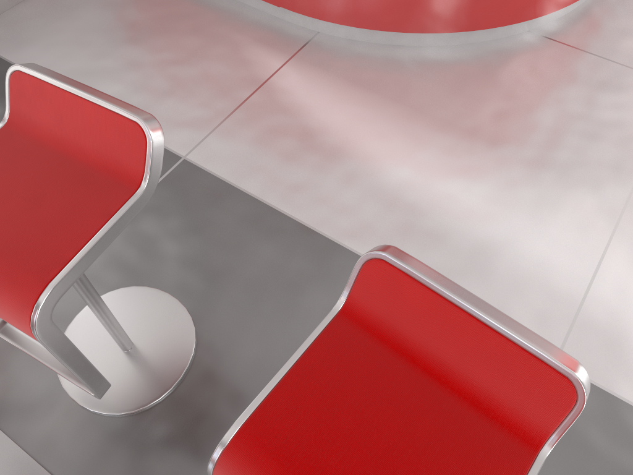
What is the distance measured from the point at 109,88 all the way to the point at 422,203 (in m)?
1.43

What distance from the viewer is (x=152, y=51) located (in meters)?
2.50

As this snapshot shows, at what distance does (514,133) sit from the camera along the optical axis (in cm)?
221

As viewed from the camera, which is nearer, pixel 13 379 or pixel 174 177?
pixel 13 379

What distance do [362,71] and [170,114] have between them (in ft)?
2.80

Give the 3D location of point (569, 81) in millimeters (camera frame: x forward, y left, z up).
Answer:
(2381, -1100, 678)

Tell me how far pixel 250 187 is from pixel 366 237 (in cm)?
48

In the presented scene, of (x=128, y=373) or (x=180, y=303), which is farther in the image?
(x=180, y=303)

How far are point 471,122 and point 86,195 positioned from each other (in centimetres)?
163

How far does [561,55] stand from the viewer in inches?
97.5

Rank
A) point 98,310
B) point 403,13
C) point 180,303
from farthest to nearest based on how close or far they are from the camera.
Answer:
point 403,13
point 180,303
point 98,310

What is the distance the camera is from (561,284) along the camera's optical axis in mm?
1818

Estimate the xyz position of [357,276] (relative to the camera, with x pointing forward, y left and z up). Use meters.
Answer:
(0.92, -0.07, -0.07)

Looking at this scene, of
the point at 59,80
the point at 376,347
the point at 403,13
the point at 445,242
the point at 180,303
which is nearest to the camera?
the point at 376,347

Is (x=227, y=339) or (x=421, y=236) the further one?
(x=421, y=236)

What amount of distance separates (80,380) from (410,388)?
728mm

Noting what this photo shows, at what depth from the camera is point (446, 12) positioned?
2333 millimetres

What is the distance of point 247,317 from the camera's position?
1756 mm

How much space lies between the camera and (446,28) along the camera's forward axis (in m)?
2.40

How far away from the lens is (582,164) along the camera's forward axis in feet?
6.94

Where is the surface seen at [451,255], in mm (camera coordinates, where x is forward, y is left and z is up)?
(1885, -464, -61)

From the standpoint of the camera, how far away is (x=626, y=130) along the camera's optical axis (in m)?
2.22

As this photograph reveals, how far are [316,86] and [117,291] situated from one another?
1197mm
